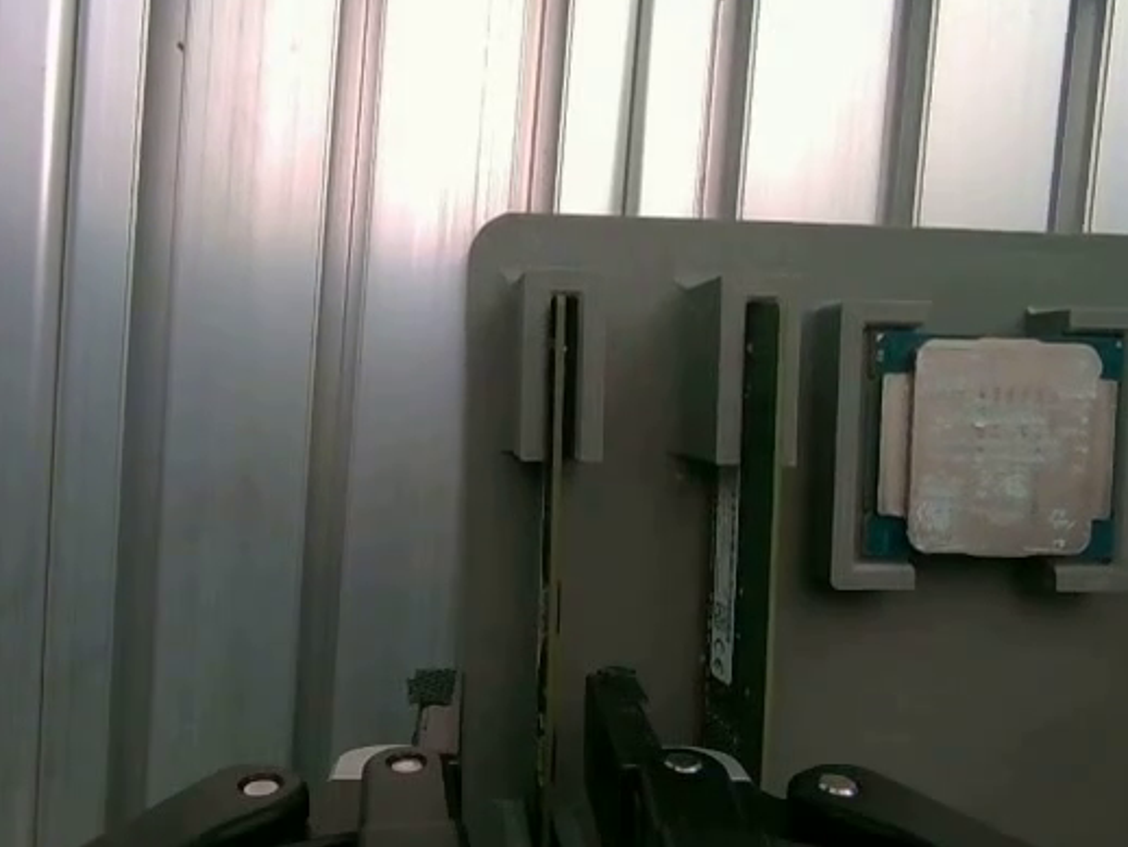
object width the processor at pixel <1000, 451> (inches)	1.9
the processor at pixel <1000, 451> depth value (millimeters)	169
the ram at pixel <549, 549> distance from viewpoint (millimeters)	164
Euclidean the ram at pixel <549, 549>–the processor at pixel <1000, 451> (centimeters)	9.2
